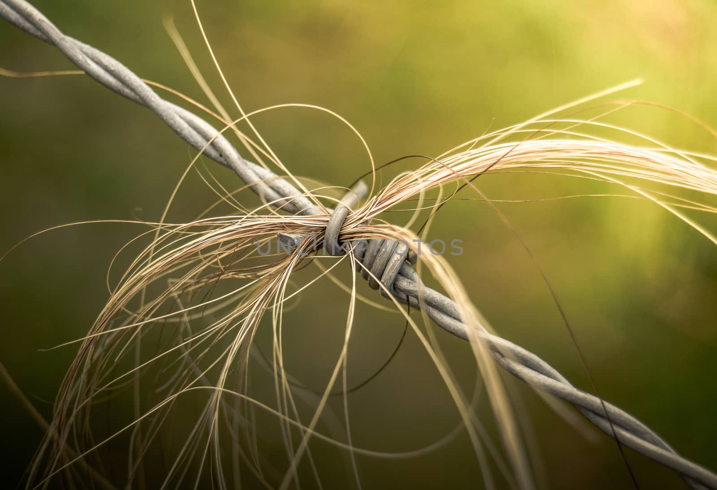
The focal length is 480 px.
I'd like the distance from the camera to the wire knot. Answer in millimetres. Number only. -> 69
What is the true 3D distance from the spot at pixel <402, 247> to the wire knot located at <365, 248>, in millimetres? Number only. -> 6
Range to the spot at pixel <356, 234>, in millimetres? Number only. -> 68
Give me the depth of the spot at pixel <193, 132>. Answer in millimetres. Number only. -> 70
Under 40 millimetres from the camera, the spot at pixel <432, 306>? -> no
